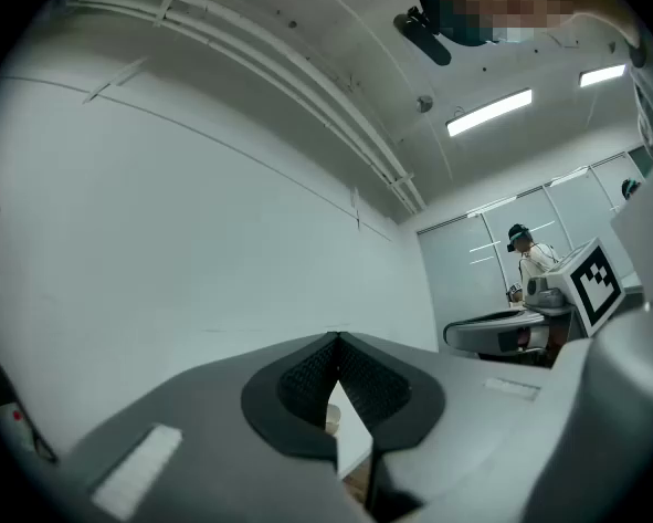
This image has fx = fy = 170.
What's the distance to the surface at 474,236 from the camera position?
195 cm
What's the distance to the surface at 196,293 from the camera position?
61 cm
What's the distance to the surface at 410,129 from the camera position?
200 cm
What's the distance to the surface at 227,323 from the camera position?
68 cm
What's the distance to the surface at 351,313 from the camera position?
131 cm
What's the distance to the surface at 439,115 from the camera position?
163 cm
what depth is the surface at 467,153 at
199 cm
